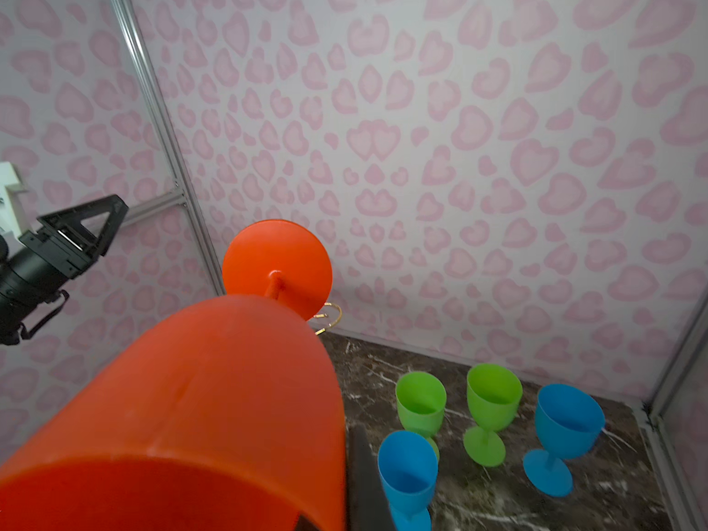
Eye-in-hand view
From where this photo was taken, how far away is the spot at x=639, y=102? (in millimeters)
478 millimeters.
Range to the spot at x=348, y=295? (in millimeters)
880 millimeters.
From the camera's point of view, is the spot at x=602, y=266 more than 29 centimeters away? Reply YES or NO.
YES.
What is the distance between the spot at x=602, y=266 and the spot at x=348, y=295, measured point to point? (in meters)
0.565 meters.
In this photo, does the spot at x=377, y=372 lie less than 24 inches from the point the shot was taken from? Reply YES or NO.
NO.
